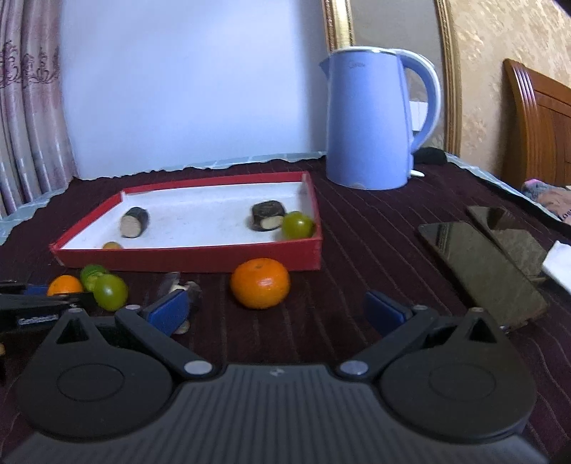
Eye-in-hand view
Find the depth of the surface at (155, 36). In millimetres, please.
approx. 736 mm
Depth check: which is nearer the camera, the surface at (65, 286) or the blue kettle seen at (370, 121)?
the surface at (65, 286)
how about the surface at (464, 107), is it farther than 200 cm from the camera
no
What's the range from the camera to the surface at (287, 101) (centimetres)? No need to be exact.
approx. 81 cm
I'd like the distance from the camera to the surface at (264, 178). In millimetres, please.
approx. 387 mm
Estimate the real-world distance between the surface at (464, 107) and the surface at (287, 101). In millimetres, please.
approx. 601 mm
